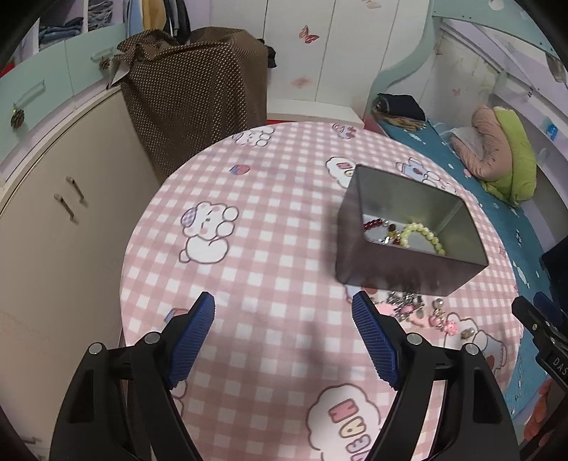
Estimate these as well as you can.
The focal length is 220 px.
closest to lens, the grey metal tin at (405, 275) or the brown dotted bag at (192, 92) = the grey metal tin
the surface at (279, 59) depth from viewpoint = 42.0in
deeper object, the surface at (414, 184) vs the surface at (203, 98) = the surface at (203, 98)
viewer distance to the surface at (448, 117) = 49.2in
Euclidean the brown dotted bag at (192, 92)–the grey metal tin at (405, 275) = 32.0in
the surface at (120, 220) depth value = 26.7in
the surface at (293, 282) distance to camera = 7.6in
